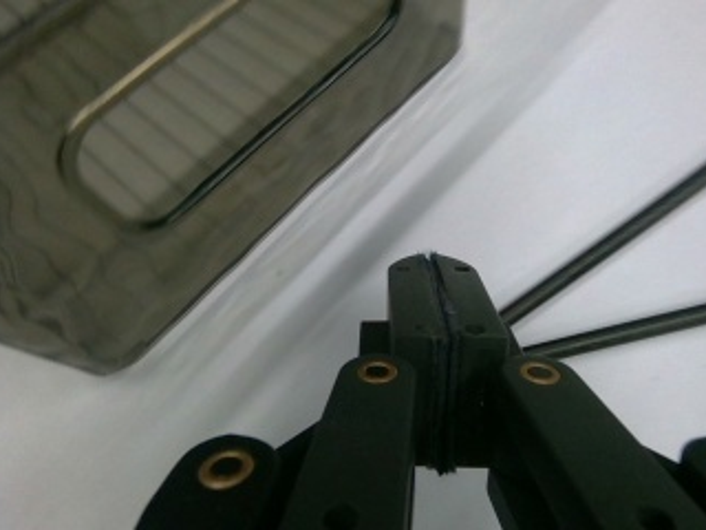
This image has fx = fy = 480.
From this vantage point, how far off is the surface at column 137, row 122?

Around 89 millimetres

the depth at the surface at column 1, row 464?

Around 134 millimetres

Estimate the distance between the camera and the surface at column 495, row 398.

Around 72 millimetres

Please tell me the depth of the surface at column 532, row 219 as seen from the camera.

Around 132 millimetres

